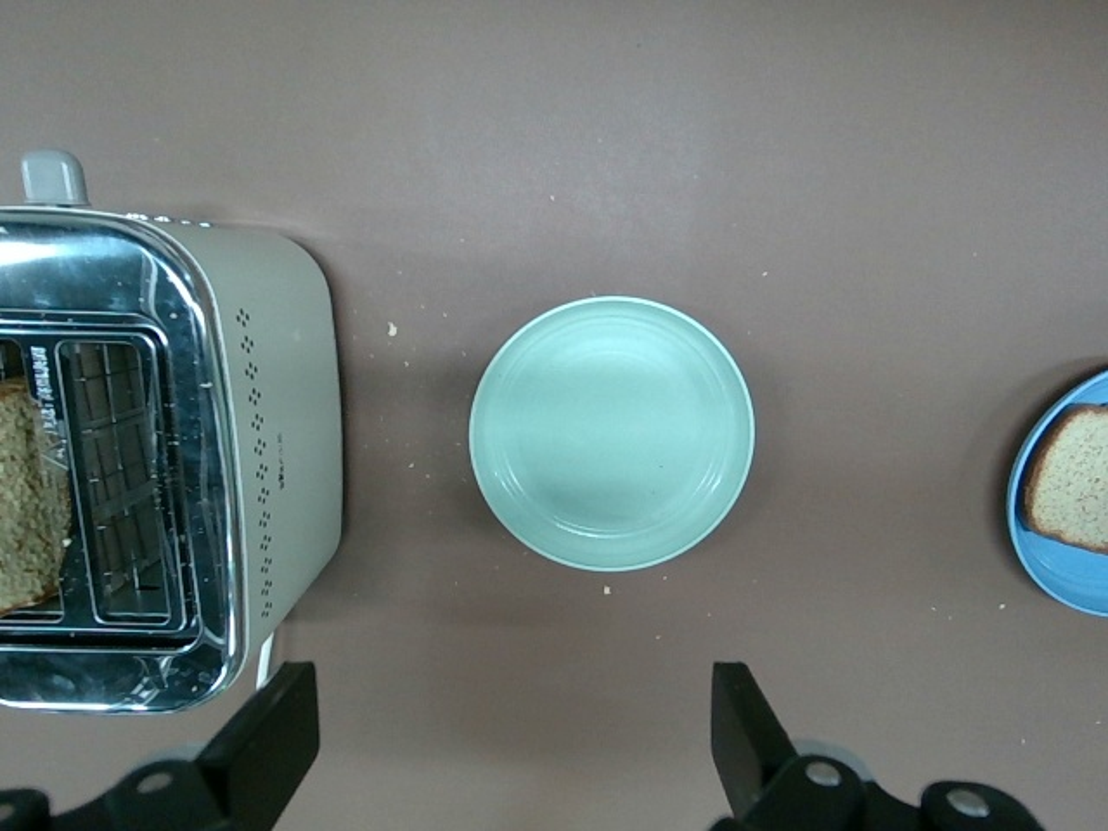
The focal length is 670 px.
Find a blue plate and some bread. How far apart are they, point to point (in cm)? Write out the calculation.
Blue plate: at (613, 414), depth ≈ 48.3 cm
Bread: at (1067, 480), depth ≈ 48.1 cm
Difference in the image plane ≈ 33.2 cm
Depth difference = 48.3 - 48.1 = 0.2 cm
Distance = sqrt(difference in the image plane^2 + depth difference^2) = sqrt(33.2^2 + 0.2^2) = 33.2 cm
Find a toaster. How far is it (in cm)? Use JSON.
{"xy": [167, 345], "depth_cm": 29.5}
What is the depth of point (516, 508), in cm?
49.0
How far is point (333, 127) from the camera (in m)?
0.444
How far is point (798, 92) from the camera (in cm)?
44.0
